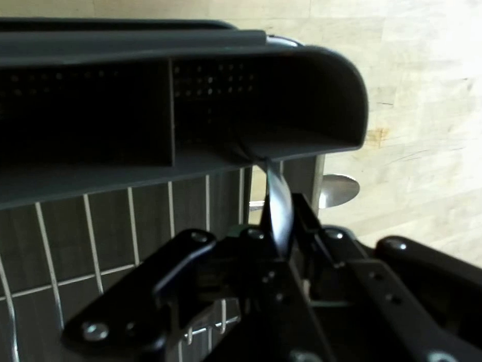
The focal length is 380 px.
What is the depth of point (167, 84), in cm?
15.4
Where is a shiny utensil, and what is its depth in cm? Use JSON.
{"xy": [341, 187], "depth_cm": 41.1}
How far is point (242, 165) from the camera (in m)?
0.177
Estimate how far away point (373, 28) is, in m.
0.369
